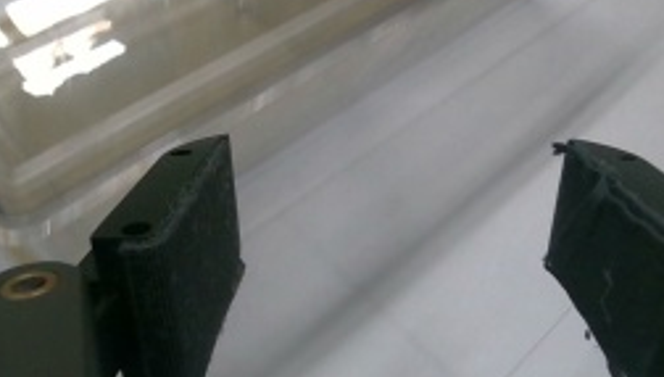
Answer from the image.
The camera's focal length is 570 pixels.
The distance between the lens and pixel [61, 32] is 10.0 inches.
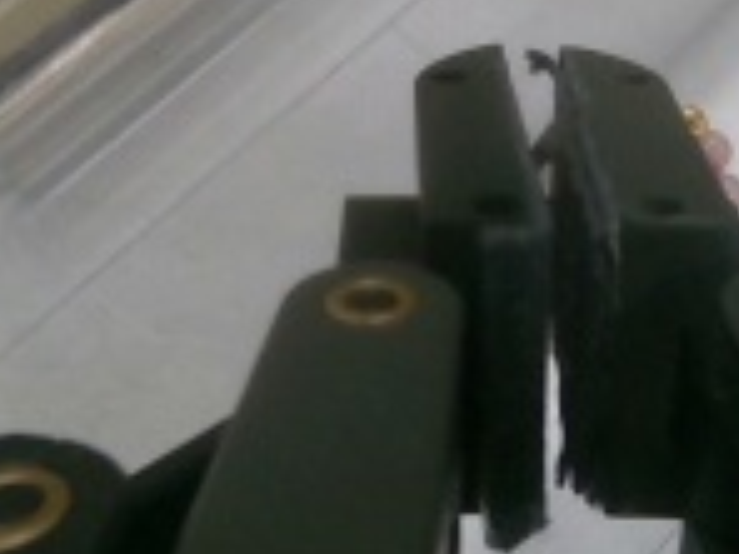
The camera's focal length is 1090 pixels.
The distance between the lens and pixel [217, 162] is 7.2 inches.
